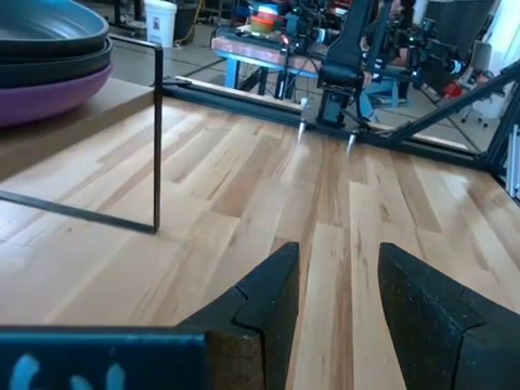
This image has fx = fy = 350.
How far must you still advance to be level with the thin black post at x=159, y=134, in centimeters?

Around 20.8 cm

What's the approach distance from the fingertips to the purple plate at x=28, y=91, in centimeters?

Around 6.4 cm

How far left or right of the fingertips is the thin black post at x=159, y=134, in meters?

0.144 m left

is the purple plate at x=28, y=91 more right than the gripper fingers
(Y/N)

N

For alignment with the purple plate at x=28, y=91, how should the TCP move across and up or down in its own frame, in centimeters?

13.7 cm left, 4.7 cm up

